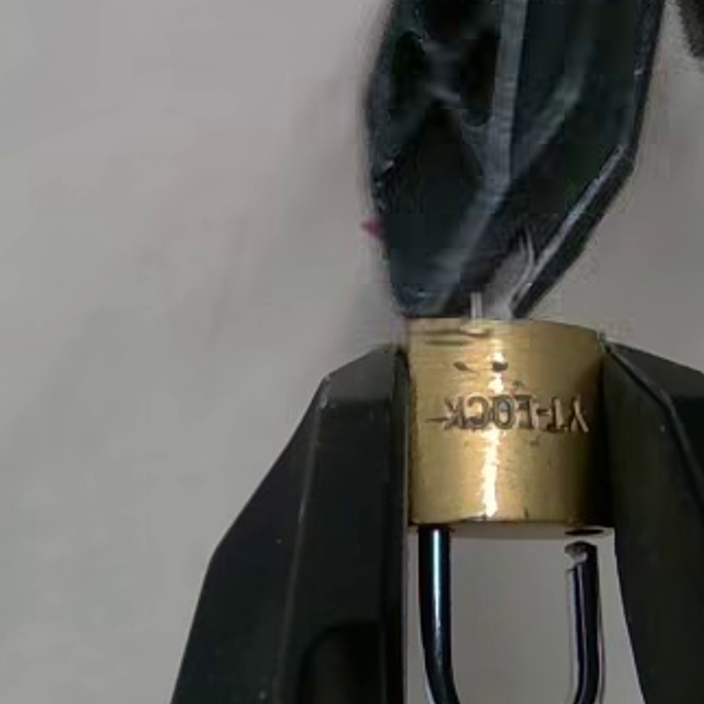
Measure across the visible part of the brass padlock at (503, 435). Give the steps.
Actual span ≈ 2.1 cm
Edges: (503, 321), (503, 524)
Span in pixels = 524 - 321 = 203 px
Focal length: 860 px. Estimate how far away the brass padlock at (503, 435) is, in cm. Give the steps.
Depth = focal length · actual span / span in pixels = 860 · 2.1 / 203 = 8.9 cm
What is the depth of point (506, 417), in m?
0.088
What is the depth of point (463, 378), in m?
0.090
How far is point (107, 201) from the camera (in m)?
0.211
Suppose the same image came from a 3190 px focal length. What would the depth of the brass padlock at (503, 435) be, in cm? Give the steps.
Depth = focal length · actual span / span in pixels = 3190 · 2.1 / 203 = 33.0 cm
